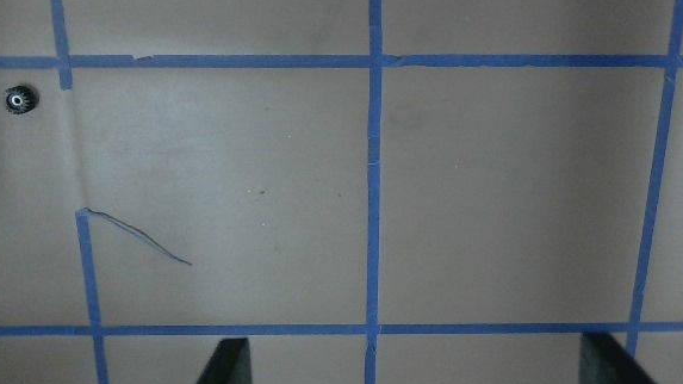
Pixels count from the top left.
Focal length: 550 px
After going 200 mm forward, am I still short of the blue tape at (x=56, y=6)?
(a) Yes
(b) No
a
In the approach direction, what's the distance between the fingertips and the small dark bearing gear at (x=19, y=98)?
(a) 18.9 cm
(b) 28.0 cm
b
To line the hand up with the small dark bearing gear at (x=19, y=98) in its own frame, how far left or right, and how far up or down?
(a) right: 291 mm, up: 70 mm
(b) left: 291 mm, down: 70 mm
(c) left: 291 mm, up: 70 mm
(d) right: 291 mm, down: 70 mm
c
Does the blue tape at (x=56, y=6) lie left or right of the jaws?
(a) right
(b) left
b
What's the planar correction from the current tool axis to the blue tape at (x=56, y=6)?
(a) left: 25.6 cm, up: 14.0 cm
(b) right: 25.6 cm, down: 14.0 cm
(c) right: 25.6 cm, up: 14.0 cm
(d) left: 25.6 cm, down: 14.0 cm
a
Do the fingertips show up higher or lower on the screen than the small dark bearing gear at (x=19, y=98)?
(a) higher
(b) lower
b
